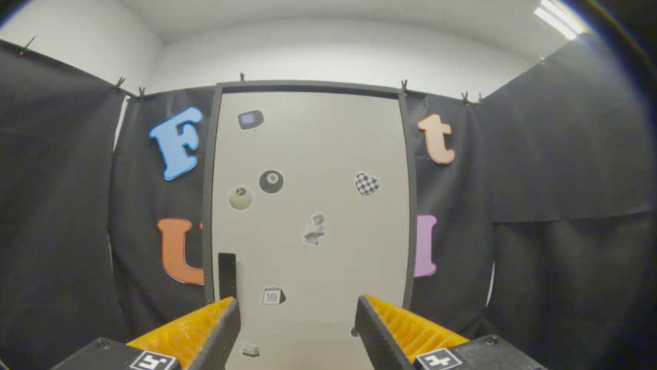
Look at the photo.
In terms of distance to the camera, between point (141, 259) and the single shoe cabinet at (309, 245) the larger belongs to point (141, 259).
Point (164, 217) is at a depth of 823 millimetres.
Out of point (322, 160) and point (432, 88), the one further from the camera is point (432, 88).
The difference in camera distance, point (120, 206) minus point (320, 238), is 375 millimetres.
